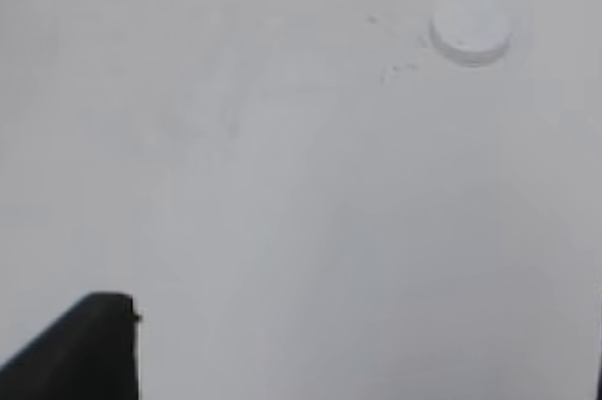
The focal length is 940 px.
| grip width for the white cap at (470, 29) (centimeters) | 4.1 |
